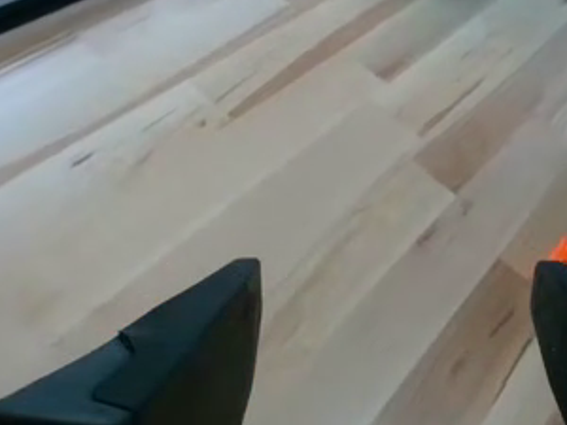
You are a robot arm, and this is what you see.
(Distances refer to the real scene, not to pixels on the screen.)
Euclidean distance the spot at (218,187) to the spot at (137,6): 0.161 m
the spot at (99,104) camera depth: 0.381 m
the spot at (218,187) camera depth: 0.362 m
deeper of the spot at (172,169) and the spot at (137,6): The spot at (137,6)
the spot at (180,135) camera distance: 0.379 m
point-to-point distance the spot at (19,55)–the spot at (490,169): 0.311 m
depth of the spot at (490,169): 0.407 m
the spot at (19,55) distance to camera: 0.392 m
